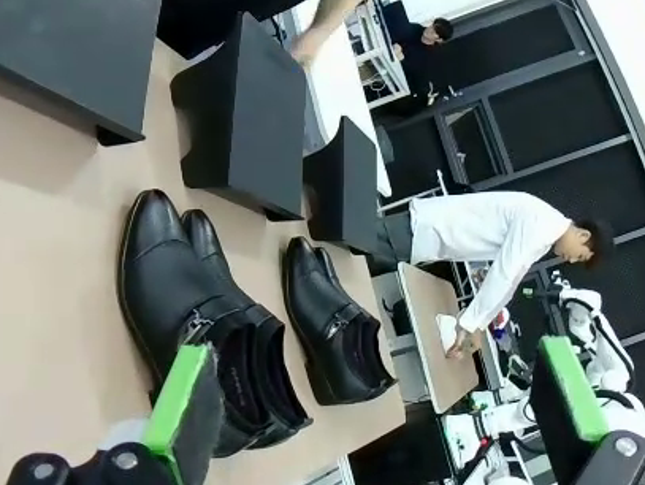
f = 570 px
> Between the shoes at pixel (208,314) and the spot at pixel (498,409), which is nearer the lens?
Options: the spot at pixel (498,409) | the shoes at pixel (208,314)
the shoes at pixel (208,314)
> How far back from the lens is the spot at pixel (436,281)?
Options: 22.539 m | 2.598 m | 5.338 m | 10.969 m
2.598 m
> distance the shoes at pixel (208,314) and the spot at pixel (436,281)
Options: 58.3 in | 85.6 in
85.6 in
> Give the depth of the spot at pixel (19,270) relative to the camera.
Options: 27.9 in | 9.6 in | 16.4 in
16.4 in
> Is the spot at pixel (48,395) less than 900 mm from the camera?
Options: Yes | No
Yes
